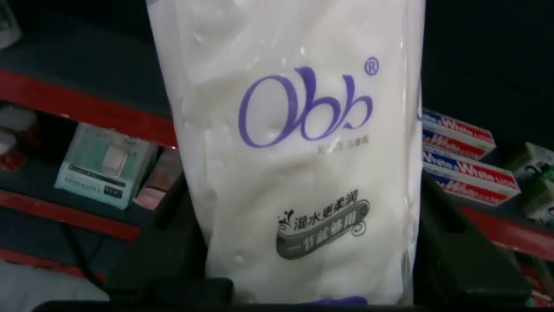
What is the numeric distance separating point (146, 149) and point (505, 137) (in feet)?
2.44

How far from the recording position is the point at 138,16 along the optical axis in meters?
0.44

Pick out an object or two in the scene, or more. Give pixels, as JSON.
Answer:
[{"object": "plastic bag", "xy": [294, 156]}]

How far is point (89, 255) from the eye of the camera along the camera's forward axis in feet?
3.06

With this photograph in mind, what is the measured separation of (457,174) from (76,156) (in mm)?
758

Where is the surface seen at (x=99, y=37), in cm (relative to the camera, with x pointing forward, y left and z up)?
(41.8, 25.4, 17.1)

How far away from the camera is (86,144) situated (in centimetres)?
67.1

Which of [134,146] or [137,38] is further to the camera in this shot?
[134,146]

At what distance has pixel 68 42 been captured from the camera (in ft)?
1.31

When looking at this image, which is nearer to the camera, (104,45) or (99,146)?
(104,45)

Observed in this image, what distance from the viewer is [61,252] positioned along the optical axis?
92.8 centimetres

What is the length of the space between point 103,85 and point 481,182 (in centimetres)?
50.3

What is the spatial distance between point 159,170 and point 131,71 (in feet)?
1.23

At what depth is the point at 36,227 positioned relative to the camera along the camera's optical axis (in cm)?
94.8

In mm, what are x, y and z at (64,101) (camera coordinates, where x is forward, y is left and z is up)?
(363, 264, 67)

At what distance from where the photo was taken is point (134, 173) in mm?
678

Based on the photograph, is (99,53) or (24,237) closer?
(99,53)

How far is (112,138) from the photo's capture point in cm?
67.3
